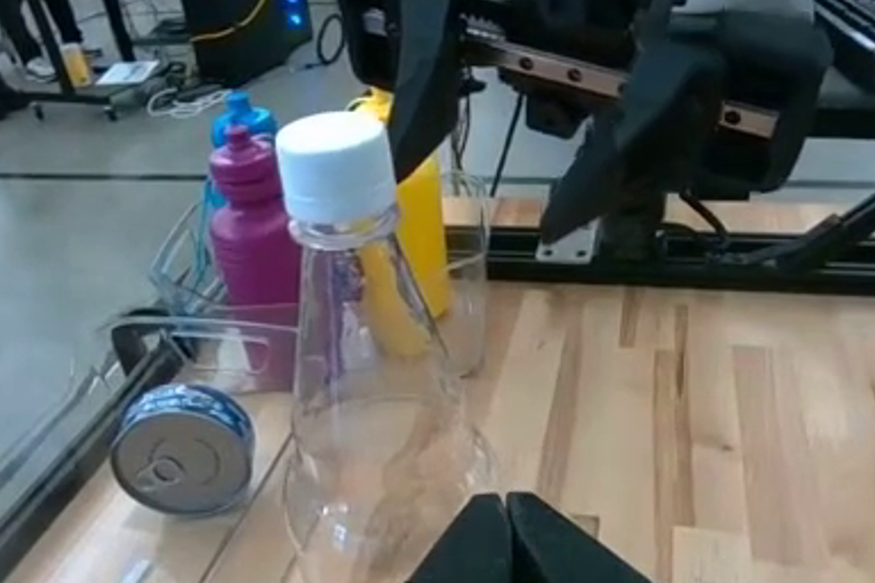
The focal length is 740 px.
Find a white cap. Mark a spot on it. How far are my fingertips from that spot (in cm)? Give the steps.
Where the fingertips would meet: pixel (507, 520), depth ≈ 11.0 cm
White cap: pixel (333, 153), depth ≈ 19.4 cm
Ahead = object depth - fingertip depth = 19.4 - 11.0 = 8.4 cm
Right of the fingertips ≈ -3.8 cm
Down from the fingertips ≈ -8.2 cm
Distance = sqrt(ahead^2 + right^2 + down^2) = sqrt(8.4^2 + (-3.8)^2 + (-8.2)^2) = 12.3 cm
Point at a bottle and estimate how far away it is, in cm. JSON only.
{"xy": [390, 465], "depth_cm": 25.4}
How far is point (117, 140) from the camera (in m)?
3.779
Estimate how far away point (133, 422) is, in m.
0.444
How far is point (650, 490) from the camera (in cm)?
47.1
